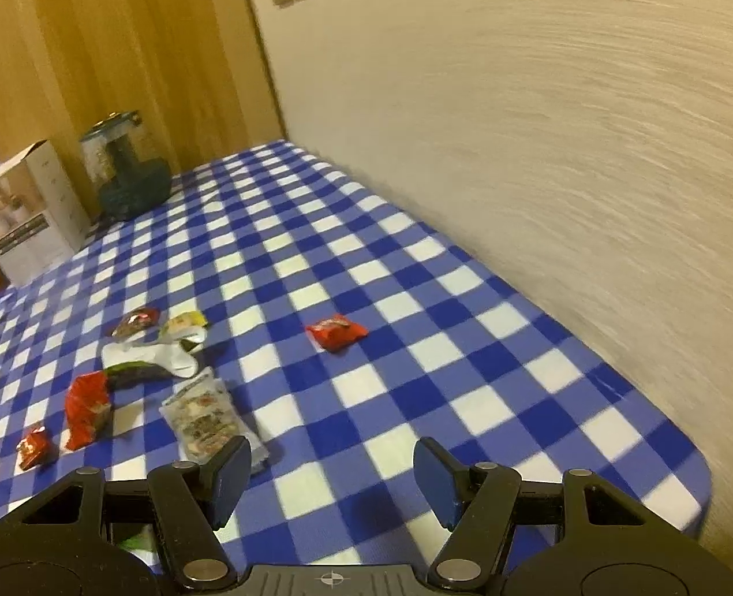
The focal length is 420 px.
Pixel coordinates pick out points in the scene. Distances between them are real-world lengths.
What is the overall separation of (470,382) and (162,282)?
1.116 ft

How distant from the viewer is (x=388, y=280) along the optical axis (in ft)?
1.166

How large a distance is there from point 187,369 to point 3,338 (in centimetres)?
37.7

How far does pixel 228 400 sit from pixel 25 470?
0.654 ft

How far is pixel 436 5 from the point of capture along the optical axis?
259mm

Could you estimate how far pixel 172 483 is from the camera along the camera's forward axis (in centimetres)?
7.8

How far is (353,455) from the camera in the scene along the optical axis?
22.9cm

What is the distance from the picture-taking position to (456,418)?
0.237 metres

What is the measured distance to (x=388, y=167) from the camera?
1.497ft

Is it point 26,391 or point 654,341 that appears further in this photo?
point 26,391

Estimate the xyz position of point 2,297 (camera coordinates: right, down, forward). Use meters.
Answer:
(-0.593, -0.019, 0.521)

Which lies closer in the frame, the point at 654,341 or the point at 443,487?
the point at 443,487

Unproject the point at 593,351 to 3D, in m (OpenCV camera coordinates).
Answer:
(0.151, 0.032, 0.256)

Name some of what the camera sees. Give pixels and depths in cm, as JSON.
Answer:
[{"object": "checked cloth", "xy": [390, 301], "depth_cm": 33.4}]

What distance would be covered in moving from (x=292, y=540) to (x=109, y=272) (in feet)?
1.442

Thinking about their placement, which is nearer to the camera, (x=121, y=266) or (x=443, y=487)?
(x=443, y=487)

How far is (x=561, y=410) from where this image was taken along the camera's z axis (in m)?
0.226

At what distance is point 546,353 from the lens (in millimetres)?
263
